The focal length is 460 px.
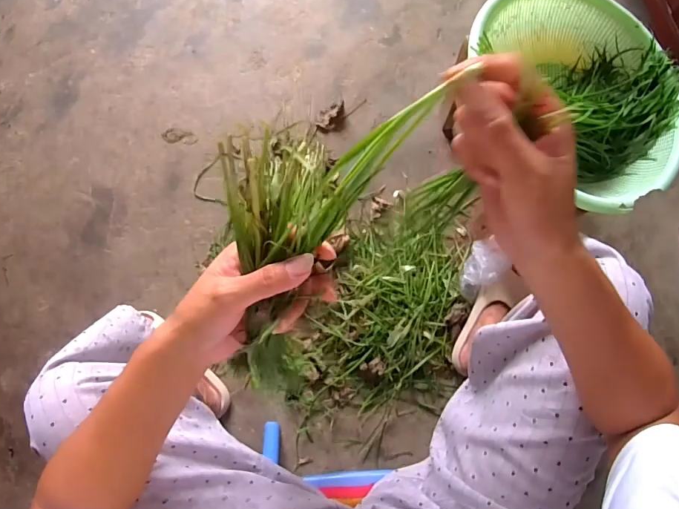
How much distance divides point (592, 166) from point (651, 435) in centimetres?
39.4

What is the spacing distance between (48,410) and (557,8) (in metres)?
0.798

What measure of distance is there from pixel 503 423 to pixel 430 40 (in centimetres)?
80.0

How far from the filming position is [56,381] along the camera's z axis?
0.365 metres

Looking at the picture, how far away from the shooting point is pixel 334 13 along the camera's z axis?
0.916 metres

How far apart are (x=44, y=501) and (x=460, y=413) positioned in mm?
458

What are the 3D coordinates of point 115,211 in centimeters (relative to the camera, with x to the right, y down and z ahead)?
(-46.1, -8.4, 86.3)

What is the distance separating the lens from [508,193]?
0.224 m

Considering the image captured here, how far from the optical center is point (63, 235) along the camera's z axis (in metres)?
0.862

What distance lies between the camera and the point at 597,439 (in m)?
0.356

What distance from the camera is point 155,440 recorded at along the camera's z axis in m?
0.335

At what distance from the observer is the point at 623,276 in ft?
1.217

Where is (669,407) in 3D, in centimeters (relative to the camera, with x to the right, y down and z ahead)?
(27.1, 12.8, 28.4)

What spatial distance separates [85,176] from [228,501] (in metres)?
0.787

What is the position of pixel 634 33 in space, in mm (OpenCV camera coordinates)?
(435, -297, 496)

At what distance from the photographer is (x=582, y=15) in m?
0.537

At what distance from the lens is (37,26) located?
3.047ft

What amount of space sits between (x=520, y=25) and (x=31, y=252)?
106.0 centimetres
